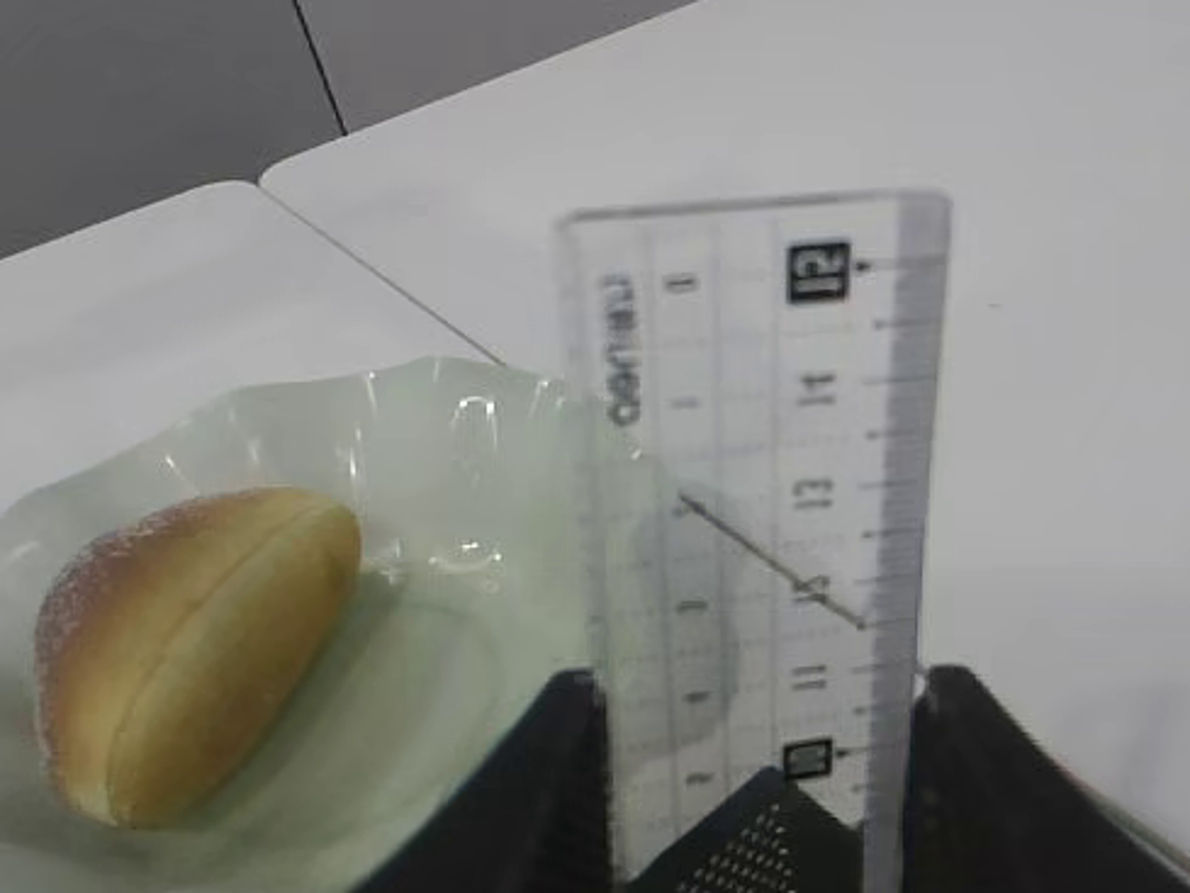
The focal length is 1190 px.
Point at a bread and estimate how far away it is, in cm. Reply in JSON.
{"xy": [183, 626], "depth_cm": 31.6}
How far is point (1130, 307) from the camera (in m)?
0.475
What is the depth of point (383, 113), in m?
1.236
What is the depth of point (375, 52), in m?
1.202
